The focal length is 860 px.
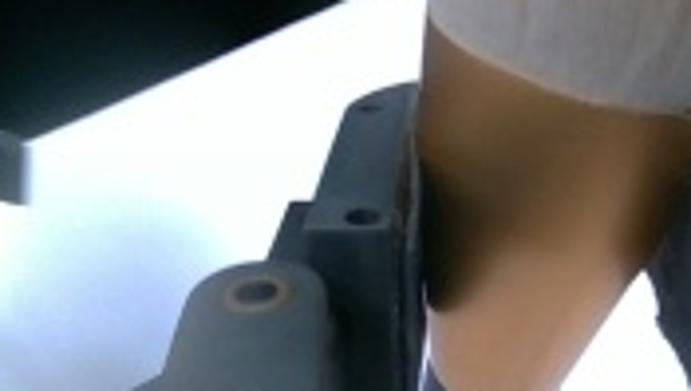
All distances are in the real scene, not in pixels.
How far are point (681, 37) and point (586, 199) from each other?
0.020 m

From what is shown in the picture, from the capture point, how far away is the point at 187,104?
20.98 inches

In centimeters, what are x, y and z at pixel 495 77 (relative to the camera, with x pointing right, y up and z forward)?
(1.3, 1.0, 7.4)

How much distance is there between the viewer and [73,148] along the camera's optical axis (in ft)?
1.698

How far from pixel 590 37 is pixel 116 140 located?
1.547 ft

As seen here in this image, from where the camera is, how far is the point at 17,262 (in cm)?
43.0

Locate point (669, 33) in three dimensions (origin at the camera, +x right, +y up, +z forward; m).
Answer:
(0.026, 0.013, 0.065)

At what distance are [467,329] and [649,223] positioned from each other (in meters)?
0.027

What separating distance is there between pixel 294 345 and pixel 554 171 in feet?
0.095

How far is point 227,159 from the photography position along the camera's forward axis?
0.470 metres

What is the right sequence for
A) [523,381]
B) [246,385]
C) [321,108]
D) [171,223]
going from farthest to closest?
[321,108]
[171,223]
[523,381]
[246,385]

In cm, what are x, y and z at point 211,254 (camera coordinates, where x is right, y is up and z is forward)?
(-5.8, -2.5, 40.2)

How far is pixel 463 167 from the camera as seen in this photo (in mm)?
84

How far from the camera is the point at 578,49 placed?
0.067m

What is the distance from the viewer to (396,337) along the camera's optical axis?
0.255 feet

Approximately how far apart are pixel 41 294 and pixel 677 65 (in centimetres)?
37.9

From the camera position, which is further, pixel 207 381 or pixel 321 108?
pixel 321 108

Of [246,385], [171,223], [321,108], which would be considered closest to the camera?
[246,385]

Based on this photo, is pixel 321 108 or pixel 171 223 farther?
pixel 321 108

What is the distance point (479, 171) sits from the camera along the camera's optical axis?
83mm

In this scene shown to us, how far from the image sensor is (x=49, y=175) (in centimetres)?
49.6
